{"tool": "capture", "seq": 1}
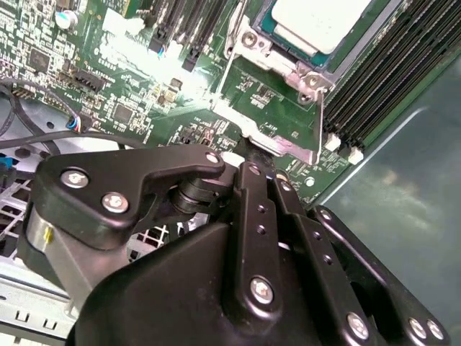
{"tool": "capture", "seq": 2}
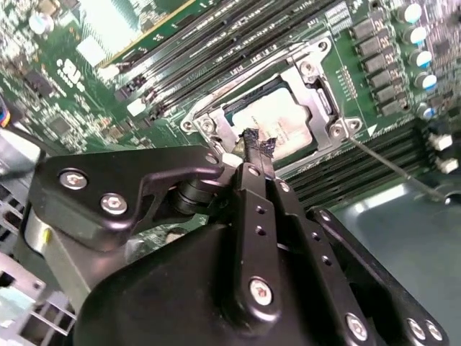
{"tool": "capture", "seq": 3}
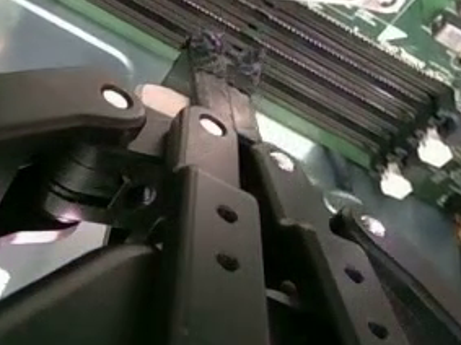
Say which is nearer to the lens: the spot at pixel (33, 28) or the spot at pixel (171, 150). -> the spot at pixel (171, 150)
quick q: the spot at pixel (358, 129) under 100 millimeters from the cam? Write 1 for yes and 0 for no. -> 0
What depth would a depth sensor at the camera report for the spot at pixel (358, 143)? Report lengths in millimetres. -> 238 millimeters
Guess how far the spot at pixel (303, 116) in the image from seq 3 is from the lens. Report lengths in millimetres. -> 235 millimeters
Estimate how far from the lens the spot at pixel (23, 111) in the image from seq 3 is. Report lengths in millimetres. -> 93 millimeters
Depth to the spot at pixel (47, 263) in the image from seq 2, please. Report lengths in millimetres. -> 75 millimeters
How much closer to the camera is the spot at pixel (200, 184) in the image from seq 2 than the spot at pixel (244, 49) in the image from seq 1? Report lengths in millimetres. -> 63 millimeters
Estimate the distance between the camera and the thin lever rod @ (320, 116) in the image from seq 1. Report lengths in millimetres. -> 185 millimeters
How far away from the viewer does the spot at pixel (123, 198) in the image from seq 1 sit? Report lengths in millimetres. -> 74 millimeters
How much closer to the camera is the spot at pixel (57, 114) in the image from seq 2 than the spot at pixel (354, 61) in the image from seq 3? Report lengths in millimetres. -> 28 millimeters
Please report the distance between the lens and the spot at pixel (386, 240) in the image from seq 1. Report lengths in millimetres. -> 232 millimeters
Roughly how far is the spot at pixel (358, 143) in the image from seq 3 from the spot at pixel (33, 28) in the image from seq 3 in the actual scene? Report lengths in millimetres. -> 122 millimeters
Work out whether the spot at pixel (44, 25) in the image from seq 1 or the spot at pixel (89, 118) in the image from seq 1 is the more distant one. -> the spot at pixel (89, 118) in the image from seq 1
